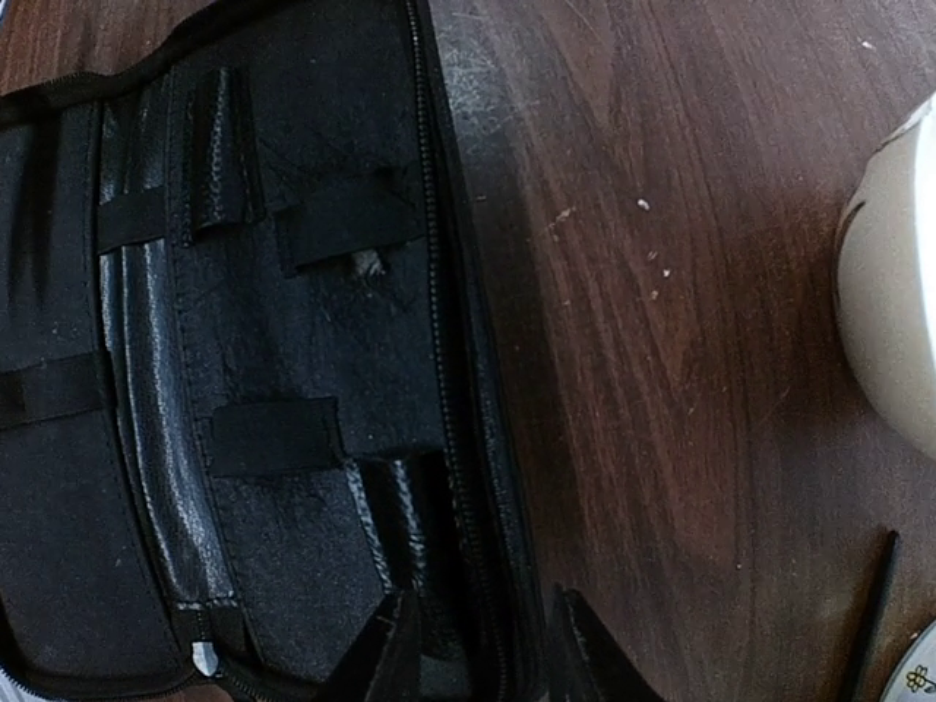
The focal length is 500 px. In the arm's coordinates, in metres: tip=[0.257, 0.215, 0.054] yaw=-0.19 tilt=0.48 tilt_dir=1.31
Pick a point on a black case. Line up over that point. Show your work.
Black case: at (261, 483)
Going straight down, the gripper lands at: (478, 563)
Error right in the image ≈ -0.060 m
Error up in the image ≈ 0.020 m
Image right, in the arm's axes = (cos(yaw), sin(yaw)) = (cos(-0.19), sin(-0.19)) = (0.982, -0.189)
Image up, in the arm's axes = (-sin(yaw), cos(yaw)) = (0.189, 0.982)
Move = error right × image right + error up × image up = -0.060 × (0.982, -0.189) + 0.020 × (0.189, 0.982) = (-0.055, 0.031) m
Target = tip + move = (0.257, 0.215) + (-0.055, 0.031) = (0.202, 0.246) m
Length of the move = √((-0.055)² + 0.031²) = 0.063 m
Already lined up (within 0.02 m)? 0.063 ≥ 0.02, so no
